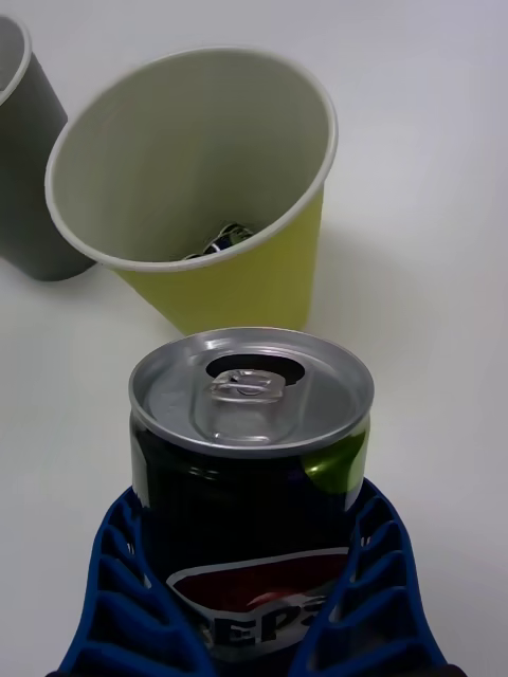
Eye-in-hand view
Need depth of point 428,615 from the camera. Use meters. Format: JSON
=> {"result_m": 0.338}
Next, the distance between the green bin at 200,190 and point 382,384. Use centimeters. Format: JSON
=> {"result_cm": 27.5}
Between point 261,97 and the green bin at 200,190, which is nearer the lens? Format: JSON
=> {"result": "point 261,97"}
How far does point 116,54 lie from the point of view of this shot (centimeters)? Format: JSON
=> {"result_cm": 69.4}
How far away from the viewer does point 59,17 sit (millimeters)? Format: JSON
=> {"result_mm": 774}
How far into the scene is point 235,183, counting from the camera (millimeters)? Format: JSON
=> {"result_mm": 432}
